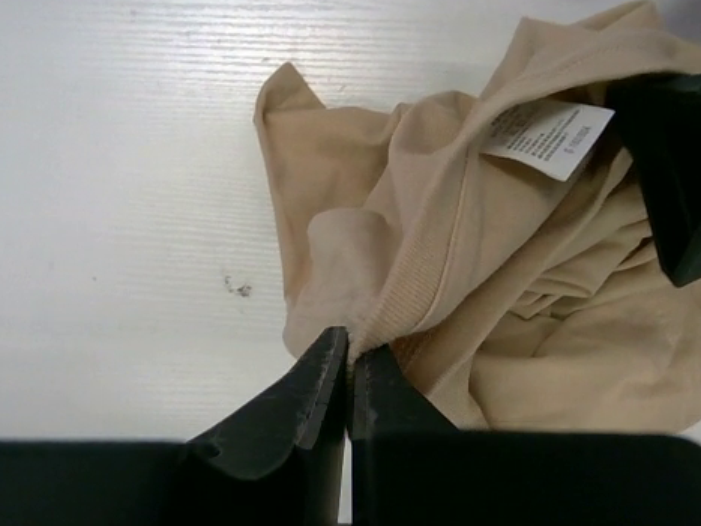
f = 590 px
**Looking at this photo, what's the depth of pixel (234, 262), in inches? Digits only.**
13.2

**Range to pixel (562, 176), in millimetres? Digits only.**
162

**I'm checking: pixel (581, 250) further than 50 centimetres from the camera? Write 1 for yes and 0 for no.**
0

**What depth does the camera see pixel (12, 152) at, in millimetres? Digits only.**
331

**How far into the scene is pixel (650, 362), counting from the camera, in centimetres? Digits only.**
28.2

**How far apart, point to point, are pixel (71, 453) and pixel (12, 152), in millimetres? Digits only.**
349

